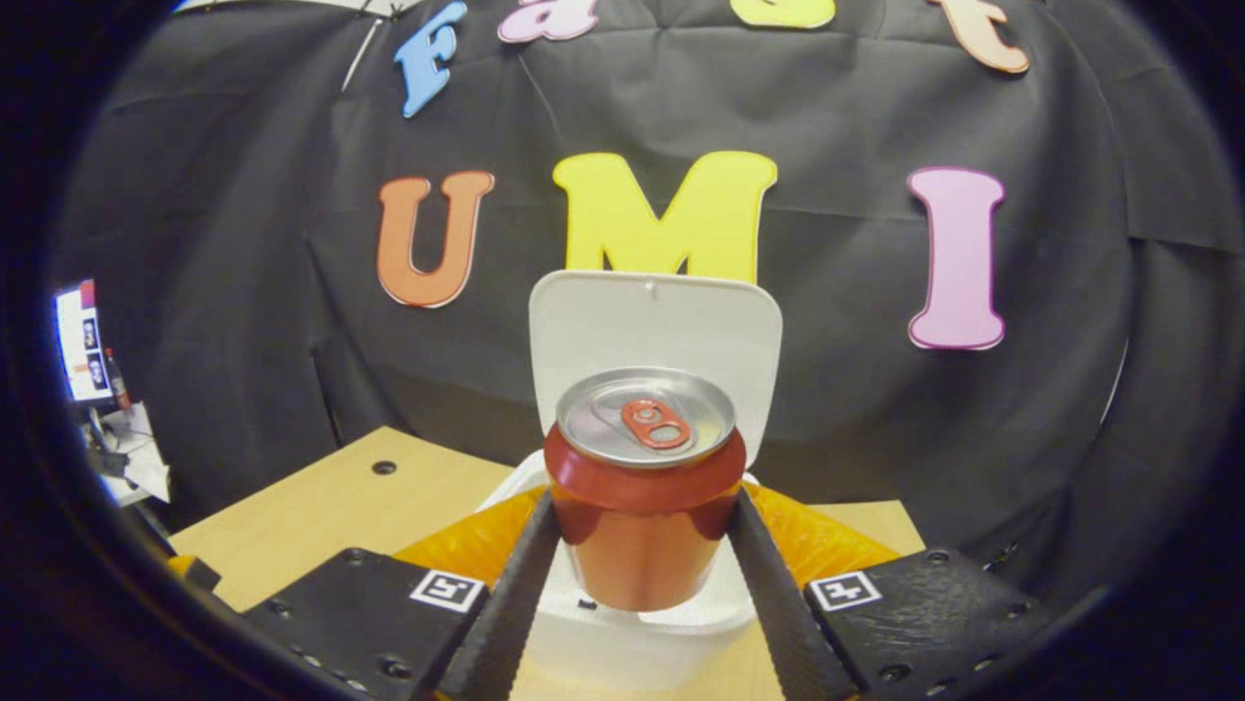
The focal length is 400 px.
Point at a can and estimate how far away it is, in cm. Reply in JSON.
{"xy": [643, 440], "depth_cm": 10.5}
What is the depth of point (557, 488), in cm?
10.6
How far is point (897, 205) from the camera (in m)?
0.484
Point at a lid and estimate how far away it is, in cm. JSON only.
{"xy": [693, 324], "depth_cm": 28.3}
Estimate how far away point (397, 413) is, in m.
0.779
